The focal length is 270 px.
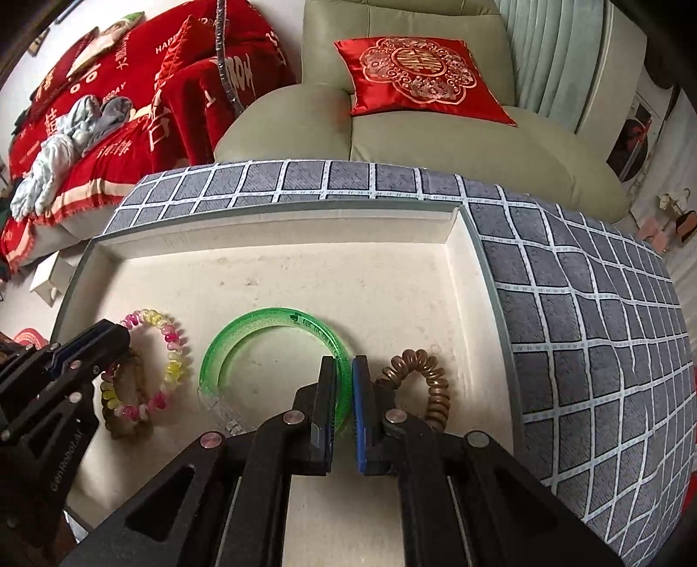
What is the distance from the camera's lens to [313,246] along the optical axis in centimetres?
16.8

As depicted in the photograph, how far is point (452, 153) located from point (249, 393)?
472 millimetres

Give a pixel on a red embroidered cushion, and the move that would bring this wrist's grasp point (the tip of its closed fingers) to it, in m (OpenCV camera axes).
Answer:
(418,74), offset (0.183, -0.566, 0.322)

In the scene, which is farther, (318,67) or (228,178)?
(318,67)

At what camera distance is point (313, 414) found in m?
0.08

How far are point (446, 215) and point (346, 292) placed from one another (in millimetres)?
75

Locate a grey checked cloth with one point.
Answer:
[588, 314]

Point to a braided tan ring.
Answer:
(139, 372)

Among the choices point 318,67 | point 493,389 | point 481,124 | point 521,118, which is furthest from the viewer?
point 318,67

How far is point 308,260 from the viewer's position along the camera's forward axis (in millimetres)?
163

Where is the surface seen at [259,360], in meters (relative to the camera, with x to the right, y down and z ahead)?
(-0.042, 0.033, 0.133)

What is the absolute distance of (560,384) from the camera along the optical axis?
11.8 cm

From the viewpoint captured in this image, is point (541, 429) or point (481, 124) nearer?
point (541, 429)

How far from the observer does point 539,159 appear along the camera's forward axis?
0.39 m

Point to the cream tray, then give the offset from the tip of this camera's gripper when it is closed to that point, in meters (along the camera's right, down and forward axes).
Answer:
(270,279), offset (-0.044, -0.048, 0.028)

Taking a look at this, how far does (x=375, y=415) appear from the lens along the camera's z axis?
0.255ft

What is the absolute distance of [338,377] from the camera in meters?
0.12

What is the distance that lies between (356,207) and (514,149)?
0.49 meters

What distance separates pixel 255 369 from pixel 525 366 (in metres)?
0.15

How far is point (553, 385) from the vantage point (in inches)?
4.67

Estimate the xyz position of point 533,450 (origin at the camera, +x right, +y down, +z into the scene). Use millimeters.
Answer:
(107, 85, 102)

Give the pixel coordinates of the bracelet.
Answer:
[174,353]
